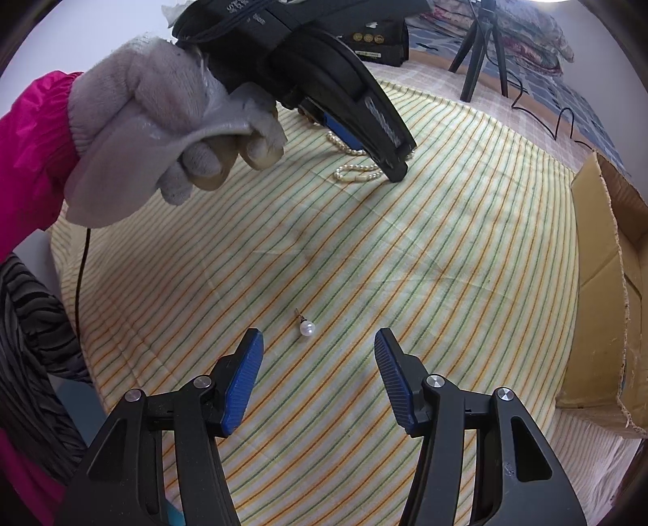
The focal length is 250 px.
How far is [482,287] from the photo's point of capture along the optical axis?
0.136 meters

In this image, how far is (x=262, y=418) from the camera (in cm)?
12.0

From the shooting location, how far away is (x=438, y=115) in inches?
8.60

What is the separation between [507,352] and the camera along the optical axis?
0.117 m

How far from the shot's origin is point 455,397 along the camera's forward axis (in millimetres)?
65

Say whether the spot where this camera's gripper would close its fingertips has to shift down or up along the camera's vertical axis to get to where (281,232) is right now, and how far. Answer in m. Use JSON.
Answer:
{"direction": "up", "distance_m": 0.062}

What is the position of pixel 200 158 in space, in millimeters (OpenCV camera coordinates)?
(-55, -52, 99)

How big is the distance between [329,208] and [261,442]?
0.520ft

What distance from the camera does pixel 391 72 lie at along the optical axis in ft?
0.938

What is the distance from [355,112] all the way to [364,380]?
13.3 cm

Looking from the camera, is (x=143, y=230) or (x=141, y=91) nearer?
(x=141, y=91)

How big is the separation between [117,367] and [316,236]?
18.9 cm

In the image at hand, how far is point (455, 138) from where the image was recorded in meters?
0.199

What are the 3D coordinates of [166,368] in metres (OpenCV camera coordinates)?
(-0.104, 0.068, 0.137)

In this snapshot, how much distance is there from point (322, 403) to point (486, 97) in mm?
443

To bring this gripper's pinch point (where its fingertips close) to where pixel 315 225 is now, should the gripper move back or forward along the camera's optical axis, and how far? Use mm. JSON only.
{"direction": "forward", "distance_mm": 40}

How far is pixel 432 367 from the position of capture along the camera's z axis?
0.122m

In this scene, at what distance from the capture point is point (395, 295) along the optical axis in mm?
142

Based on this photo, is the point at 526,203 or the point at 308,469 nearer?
the point at 308,469

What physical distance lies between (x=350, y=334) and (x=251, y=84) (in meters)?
0.141

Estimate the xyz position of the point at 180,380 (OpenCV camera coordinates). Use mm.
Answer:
(-90, 73, 133)

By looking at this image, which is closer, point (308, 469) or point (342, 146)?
point (308, 469)

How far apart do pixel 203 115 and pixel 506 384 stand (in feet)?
0.710

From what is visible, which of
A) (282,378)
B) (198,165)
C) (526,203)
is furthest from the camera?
(526,203)

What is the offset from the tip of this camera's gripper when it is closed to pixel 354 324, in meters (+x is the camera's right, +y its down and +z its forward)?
(0.019, -0.005, 0.009)

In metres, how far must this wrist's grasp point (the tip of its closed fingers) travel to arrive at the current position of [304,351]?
0.015

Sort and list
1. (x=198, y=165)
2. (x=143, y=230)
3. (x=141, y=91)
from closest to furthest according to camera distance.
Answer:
1. (x=141, y=91)
2. (x=198, y=165)
3. (x=143, y=230)
